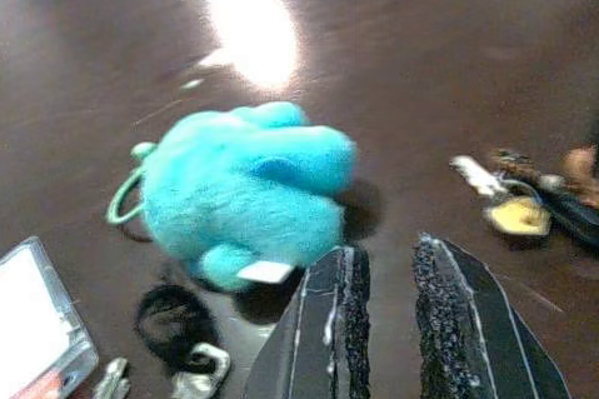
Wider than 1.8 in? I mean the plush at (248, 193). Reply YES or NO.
YES
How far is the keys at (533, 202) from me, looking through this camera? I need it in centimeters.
The camera sees the keys at (533, 202) at a depth of 20.2 cm.
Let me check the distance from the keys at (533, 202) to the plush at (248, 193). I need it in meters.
The 3D distance between the keys at (533, 202) and the plush at (248, 193) comes to 0.112 m.
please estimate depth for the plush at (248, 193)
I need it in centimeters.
The plush at (248, 193) lies at roughly 19.7 cm from the camera.
